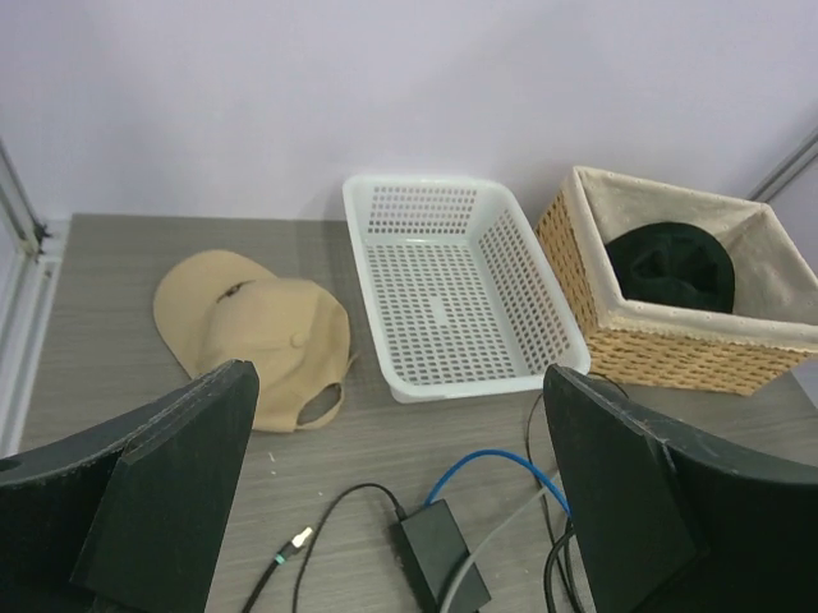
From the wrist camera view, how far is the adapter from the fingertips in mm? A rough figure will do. approximately 404 mm
